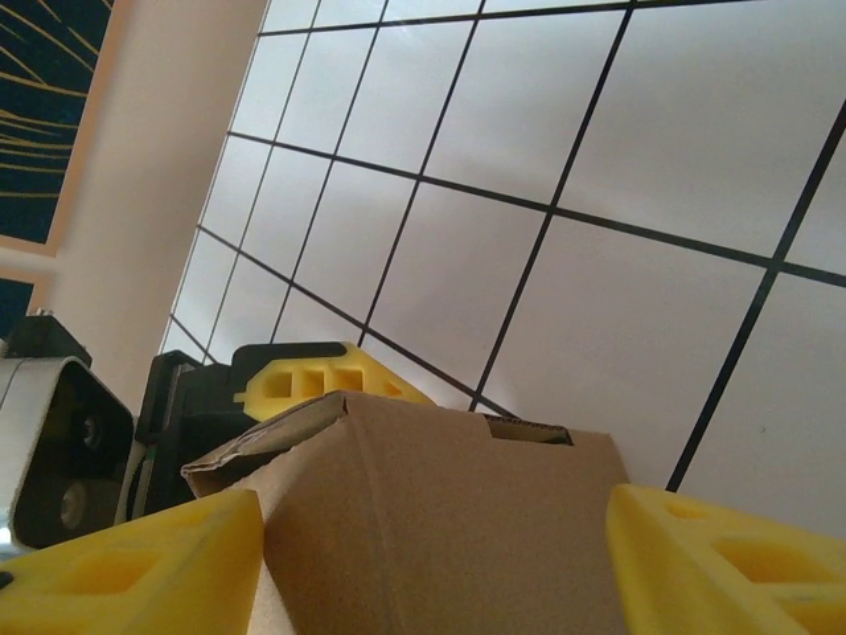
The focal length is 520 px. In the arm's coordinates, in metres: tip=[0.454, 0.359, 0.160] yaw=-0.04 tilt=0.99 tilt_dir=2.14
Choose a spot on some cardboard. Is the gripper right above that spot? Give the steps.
Cardboard: pixel (418, 519)
Spot straight below the gripper: (685, 492)
Error right in the image ≈ -0.007 m
Error up in the image ≈ 0.000 m
Image right, in the arm's axes = (cos(yaw), sin(yaw)) = (cos(-0.04), sin(-0.04)) = (0.999, -0.040)
Image up, in the arm's axes = (-sin(yaw), cos(yaw)) = (0.040, 0.999)
Move = error right × image right + error up × image up = -0.007 × (0.999, -0.040) + 0.000 × (0.040, 0.999) = (-0.007, 0.000) m
New position = tip + move = (0.454, 0.359) + (-0.007, 0.000) = (0.447, 0.359) m
Distance to move = √((-0.007)² + 0.000²) = 0.007 m
Lined up (within 0.02 m)? 0.007 < 0.02, so yes
